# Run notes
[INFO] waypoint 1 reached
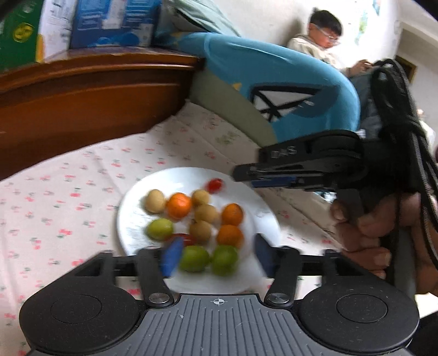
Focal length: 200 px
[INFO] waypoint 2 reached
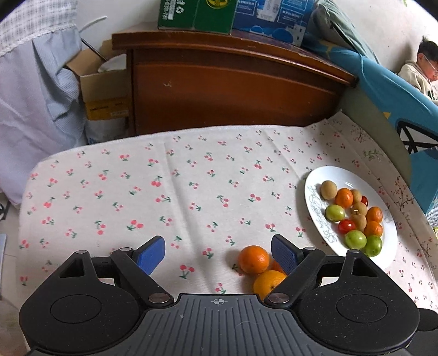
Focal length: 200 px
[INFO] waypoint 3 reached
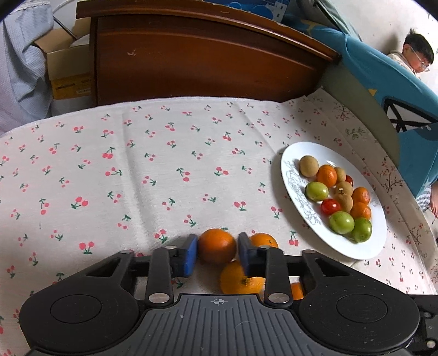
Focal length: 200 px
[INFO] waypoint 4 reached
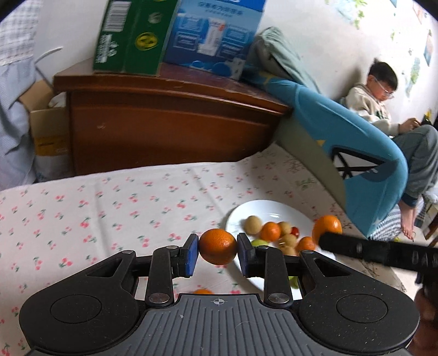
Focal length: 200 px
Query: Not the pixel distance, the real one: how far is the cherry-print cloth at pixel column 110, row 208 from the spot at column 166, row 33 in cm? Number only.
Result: 27.9
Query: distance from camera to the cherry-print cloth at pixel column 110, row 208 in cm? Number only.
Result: 26.6
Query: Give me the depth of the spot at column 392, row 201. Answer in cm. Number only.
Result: 25.5
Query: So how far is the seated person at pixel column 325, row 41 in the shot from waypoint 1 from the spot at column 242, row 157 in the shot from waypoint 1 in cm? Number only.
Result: 94.7
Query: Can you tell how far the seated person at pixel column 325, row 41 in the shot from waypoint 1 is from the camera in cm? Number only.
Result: 72.6
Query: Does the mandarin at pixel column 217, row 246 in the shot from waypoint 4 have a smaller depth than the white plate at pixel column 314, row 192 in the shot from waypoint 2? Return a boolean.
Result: True
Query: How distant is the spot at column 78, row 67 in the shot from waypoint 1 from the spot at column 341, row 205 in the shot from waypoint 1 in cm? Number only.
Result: 37.7
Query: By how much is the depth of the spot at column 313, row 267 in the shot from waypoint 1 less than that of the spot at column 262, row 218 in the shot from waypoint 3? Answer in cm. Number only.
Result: 12.2
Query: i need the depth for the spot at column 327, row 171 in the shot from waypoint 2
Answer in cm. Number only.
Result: 32.3
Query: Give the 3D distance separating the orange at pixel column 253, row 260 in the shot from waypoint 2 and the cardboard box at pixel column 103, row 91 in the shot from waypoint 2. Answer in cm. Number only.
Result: 46.8
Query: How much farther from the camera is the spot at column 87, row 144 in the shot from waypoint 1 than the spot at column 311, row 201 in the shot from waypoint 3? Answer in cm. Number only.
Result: 8.9
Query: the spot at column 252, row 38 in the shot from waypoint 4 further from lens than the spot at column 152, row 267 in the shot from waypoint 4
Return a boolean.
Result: True
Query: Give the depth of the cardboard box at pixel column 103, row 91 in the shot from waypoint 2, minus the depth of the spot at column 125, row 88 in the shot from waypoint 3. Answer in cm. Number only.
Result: 9.4
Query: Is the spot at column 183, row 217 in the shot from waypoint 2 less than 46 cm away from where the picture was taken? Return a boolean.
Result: True
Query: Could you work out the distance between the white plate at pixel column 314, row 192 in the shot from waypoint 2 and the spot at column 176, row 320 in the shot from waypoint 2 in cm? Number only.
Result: 28.2
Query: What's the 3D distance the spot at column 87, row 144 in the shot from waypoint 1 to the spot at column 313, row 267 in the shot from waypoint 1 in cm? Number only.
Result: 39.9
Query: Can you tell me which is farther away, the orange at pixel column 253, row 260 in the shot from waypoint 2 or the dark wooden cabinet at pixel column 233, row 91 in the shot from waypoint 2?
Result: dark wooden cabinet
